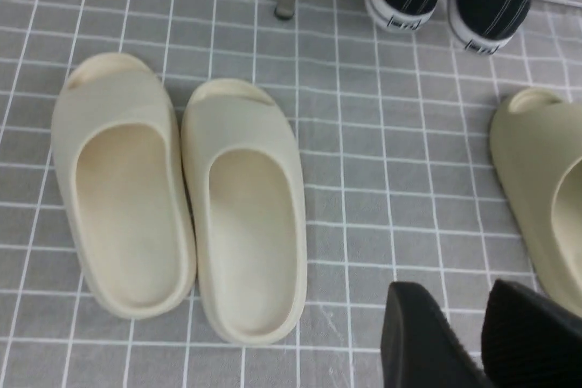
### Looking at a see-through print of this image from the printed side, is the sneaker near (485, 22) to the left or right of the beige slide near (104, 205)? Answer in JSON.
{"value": "right"}

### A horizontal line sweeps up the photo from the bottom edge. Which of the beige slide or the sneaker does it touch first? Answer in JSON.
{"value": "the beige slide"}

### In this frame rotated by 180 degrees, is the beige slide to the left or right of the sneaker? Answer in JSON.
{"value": "right"}

